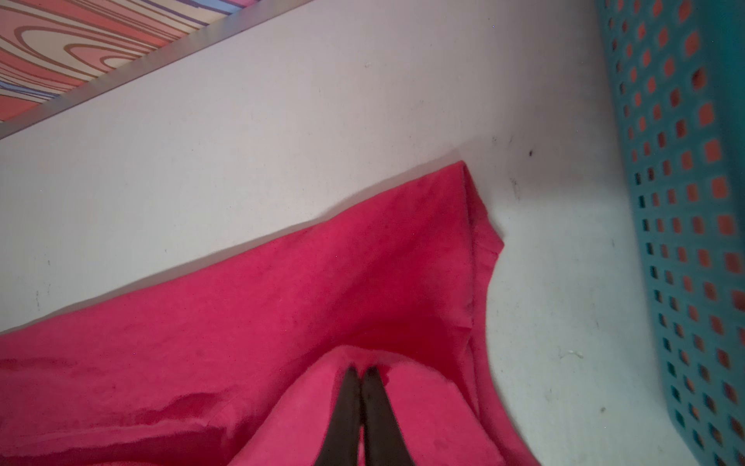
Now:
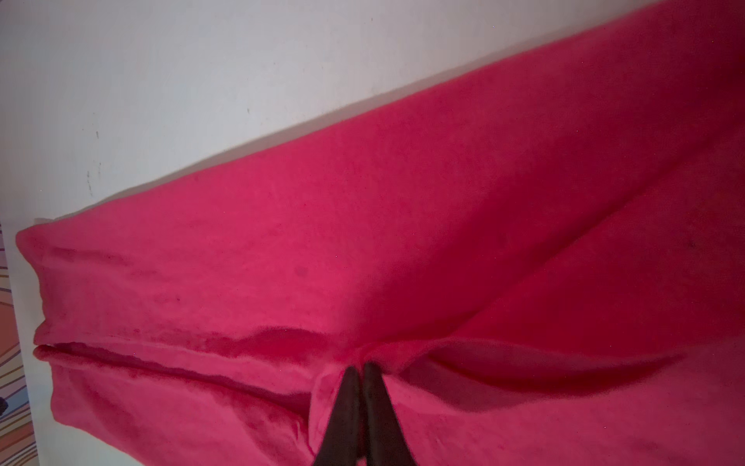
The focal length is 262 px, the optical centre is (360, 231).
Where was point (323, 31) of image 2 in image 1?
[205, 210]
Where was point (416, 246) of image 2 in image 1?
[258, 327]
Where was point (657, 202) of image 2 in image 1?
[343, 297]
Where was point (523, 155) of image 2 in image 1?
[296, 278]
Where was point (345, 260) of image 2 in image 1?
[223, 340]
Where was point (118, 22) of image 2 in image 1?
[72, 187]
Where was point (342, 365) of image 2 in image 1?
[226, 408]
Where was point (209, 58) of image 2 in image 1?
[138, 217]
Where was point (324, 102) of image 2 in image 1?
[207, 247]
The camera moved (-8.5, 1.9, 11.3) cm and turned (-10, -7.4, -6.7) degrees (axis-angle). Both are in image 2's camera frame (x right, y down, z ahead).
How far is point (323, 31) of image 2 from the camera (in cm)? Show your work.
Same point in image 1: (205, 210)
Lens distortion: small, but non-square pixels can throw off triangulation
Depth by eye ≈ 13.0 cm
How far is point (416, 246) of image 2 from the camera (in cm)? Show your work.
Same point in image 1: (258, 327)
Lens distortion: small
Without the rotation = (258, 327) rotated by (10, 7.4, 6.7) degrees = (292, 266)
Shift in x = 292 - 416 = -124 px
Pixels from centre = 292 - 360 = -68 px
Depth = (focal length × move right - pixels from centre × move ahead) / shift = (262 × (-8.5) - (-68) × 11.3) / (-124) = (-2227 - (-768.4)) / (-124) = -1458.6 / (-124) = 11.8 cm
